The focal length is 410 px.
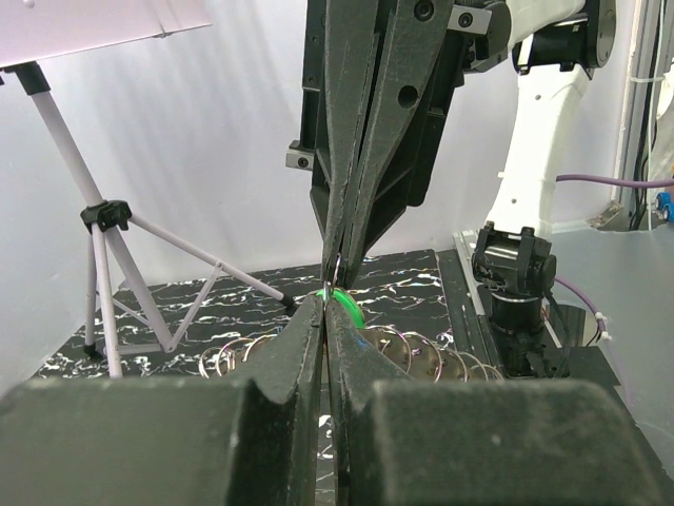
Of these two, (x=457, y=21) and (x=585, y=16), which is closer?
(x=457, y=21)

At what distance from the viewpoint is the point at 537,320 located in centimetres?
52.3

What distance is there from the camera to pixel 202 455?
3.2 cm

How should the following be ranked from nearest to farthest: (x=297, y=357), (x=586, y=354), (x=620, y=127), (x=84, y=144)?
(x=297, y=357)
(x=586, y=354)
(x=620, y=127)
(x=84, y=144)

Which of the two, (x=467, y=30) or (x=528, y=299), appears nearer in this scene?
(x=467, y=30)

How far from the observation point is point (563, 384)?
0.111 feet

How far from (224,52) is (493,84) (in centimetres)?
44.4

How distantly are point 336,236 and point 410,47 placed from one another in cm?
7.8

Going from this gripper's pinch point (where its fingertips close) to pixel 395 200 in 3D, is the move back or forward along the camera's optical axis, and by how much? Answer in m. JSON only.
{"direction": "forward", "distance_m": 0.052}

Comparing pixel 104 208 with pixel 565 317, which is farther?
pixel 565 317

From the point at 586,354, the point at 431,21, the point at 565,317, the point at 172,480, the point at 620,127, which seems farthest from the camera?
the point at 620,127

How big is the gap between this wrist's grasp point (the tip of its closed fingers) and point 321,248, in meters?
0.70

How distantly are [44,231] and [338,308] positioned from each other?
2.756 ft

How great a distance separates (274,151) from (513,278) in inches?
18.56

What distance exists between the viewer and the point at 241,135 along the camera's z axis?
742 mm

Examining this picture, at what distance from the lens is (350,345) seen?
9.7 cm

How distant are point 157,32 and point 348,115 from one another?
0.36 meters

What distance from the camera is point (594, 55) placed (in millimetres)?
425

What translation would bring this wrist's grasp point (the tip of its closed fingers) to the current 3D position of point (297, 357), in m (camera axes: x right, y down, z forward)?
(-0.005, 0.004, -0.060)

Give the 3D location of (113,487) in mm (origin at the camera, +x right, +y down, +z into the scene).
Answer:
(-15, 16, 29)

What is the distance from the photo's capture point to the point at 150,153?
77.8 cm

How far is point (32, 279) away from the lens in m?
0.73

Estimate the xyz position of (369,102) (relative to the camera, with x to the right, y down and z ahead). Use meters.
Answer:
(0.016, -0.061, 0.164)

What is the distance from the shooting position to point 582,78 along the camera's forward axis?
1.452 ft

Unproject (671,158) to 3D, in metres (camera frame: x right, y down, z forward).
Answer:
(0.568, -0.162, 0.677)

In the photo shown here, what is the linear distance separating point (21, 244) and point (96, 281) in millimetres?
231

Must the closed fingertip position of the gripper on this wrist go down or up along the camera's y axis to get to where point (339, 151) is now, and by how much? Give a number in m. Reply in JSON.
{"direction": "up", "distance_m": 0.060}
